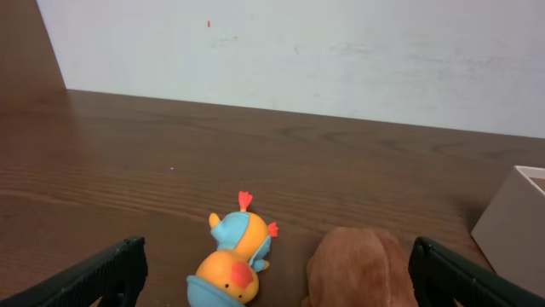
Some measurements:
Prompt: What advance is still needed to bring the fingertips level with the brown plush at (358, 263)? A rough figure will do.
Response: Roughly 7 cm.

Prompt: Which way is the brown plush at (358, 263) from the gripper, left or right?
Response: Should be right.

